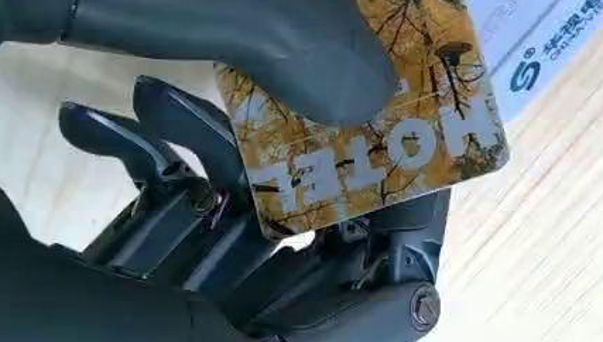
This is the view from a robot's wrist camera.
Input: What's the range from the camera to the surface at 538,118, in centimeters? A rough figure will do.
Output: Somewhere near 19 cm.
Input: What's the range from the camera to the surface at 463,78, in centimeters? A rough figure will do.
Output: Somewhere near 12 cm.
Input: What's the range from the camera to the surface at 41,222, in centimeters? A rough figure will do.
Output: Somewhere near 22 cm.
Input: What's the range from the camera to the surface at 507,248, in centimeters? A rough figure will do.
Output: Somewhere near 23 cm.
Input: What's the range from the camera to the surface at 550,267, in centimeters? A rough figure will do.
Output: Somewhere near 24 cm.
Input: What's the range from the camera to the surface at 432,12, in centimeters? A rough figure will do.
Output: Somewhere near 12 cm.
